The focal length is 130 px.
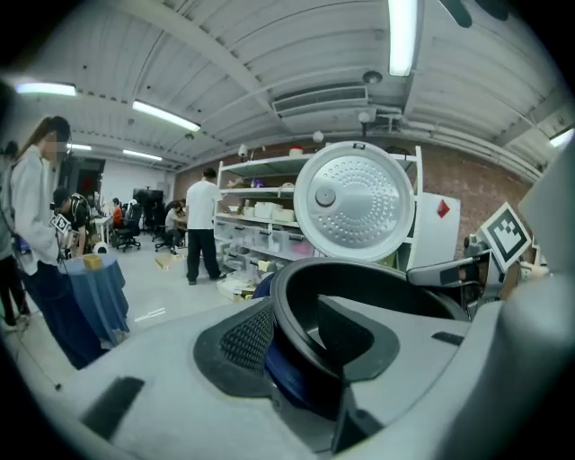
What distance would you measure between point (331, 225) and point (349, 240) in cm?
5.1

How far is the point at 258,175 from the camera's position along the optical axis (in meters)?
2.449

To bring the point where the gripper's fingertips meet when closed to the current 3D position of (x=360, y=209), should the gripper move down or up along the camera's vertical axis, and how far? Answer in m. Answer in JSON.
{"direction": "up", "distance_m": 0.097}

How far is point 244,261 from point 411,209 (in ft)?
6.373

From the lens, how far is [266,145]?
243.4 cm

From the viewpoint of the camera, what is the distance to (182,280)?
1605 millimetres

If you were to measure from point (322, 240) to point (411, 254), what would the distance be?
137.4cm

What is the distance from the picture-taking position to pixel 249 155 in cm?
227.4

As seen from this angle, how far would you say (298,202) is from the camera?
28.2 cm

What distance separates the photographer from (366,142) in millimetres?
1720

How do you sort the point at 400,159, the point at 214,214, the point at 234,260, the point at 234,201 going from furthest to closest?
the point at 234,201, the point at 214,214, the point at 234,260, the point at 400,159

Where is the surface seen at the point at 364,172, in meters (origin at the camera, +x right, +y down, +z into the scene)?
(0.157, -0.128, 0.265)

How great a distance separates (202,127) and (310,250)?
10.719 feet

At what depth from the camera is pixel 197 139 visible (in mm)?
2596

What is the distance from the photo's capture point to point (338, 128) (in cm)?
171.4

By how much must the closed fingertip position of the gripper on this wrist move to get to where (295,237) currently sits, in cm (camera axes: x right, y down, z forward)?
(1.7, 3.1, 139.6)

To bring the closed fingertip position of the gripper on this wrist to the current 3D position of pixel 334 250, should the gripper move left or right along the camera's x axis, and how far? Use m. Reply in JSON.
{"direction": "right", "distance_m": 0.078}

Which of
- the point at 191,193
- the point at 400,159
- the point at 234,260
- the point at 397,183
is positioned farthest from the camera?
the point at 234,260

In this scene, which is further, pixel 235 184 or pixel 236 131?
pixel 236 131

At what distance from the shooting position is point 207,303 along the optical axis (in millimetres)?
1303

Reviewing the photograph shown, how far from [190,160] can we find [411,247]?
5.876m

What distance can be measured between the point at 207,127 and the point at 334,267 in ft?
11.591

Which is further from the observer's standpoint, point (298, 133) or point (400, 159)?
point (298, 133)

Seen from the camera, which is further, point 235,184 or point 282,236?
point 235,184

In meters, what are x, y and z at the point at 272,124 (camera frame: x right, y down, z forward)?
(-0.387, -2.021, 2.186)

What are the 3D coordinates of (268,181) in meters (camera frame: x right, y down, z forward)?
(-0.456, -0.906, 2.387)

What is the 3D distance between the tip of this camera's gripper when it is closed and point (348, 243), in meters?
0.198
